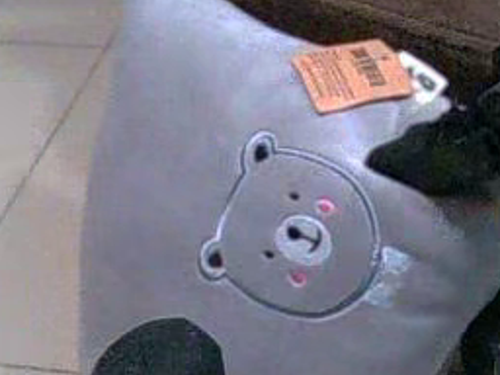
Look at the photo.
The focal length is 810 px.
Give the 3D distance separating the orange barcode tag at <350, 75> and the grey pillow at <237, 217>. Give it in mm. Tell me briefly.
Approximately 87mm.
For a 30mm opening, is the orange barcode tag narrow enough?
No.
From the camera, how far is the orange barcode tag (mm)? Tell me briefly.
Close to 384mm.
